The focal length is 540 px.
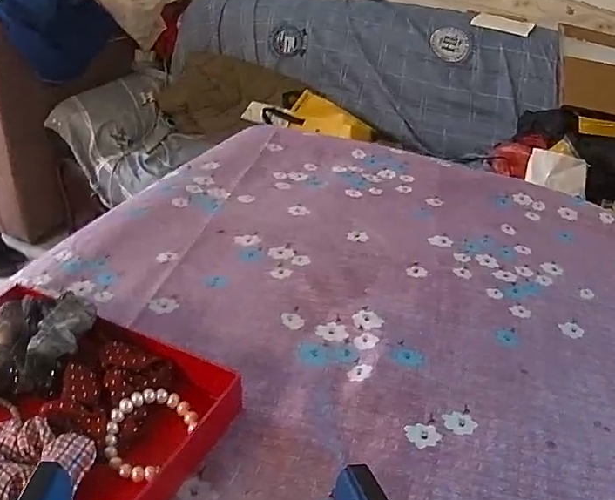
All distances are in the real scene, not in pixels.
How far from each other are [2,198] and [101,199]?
0.48 m

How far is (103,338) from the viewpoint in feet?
1.24

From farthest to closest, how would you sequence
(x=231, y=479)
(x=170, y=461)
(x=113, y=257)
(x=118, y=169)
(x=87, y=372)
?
(x=118, y=169)
(x=113, y=257)
(x=87, y=372)
(x=231, y=479)
(x=170, y=461)

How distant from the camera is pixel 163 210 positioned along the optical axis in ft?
1.99

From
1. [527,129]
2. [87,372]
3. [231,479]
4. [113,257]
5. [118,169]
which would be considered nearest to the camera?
[231,479]

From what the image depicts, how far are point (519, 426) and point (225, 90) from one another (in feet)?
5.51

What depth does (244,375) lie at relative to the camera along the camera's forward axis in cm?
39.7

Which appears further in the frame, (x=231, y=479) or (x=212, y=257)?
(x=212, y=257)

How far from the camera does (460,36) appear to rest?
1579mm

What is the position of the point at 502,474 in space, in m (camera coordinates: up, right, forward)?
(-0.147, 0.142, 0.332)

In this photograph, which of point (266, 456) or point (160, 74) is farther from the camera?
point (160, 74)

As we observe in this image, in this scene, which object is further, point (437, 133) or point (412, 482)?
point (437, 133)

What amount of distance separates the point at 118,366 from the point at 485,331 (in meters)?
0.31

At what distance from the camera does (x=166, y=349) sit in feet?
1.22

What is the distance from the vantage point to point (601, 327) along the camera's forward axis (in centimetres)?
47.2

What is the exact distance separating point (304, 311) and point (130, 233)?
0.733 ft

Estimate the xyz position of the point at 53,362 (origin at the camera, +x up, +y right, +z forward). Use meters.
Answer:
(-0.075, -0.173, 0.331)

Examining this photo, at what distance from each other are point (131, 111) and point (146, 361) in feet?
5.29

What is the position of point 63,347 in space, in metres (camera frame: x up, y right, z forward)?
(-0.065, -0.166, 0.334)

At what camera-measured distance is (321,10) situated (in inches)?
70.91

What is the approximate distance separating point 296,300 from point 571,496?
287 millimetres

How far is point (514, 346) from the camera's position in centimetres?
44.5

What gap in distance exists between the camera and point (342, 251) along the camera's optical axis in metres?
0.55
